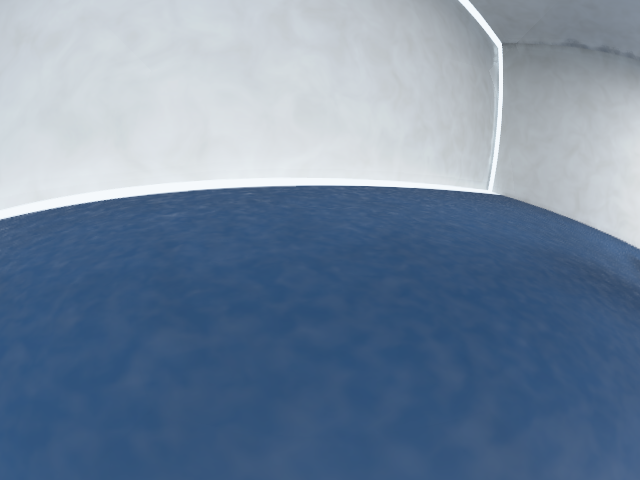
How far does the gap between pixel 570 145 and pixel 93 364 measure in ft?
16.813

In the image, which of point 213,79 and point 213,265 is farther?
point 213,79

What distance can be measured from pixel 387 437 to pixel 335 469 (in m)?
0.057

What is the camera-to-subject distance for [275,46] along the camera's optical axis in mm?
1411

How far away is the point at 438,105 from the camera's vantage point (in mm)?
2539

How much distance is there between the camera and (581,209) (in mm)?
2410

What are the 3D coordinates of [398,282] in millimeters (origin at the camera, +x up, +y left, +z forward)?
(-81, -149, 456)

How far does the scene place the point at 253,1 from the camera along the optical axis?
116.8 centimetres

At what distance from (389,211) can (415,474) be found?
3.247 ft

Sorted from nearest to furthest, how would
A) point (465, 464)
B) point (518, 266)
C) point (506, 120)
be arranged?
1. point (465, 464)
2. point (518, 266)
3. point (506, 120)

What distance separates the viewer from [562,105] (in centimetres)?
229.3

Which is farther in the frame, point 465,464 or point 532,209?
point 532,209

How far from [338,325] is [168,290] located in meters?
0.276

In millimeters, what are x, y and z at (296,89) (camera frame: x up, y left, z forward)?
(1122, 175, 1631)

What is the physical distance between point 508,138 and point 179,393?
513.7 cm

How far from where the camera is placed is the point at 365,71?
1.869 metres

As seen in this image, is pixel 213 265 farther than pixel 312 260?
No

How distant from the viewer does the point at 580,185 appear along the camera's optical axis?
2366mm

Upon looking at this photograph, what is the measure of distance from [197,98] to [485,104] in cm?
436.0

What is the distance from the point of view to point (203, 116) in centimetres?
136.6

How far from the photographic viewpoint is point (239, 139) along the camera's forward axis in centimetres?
155.8

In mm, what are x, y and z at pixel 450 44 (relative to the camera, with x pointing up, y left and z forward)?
(2638, -1761, 2325)

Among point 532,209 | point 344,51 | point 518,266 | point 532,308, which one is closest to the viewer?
point 532,308
